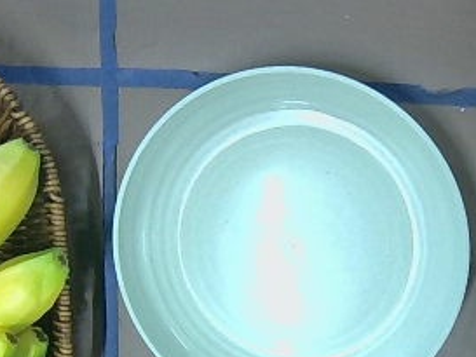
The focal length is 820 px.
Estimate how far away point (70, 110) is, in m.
0.465
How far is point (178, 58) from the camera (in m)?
0.448
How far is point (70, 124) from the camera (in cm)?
46.6
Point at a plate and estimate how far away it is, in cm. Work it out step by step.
Location: (290, 223)
Edge pixels: (114, 244), (468, 244)
Size in the image = 468 - 114 = 354 px
Physical size ~ 19.4 cm
Depth = focal length * physical size / size in the image = 820 * 19.4 / 354 = 44.9 cm
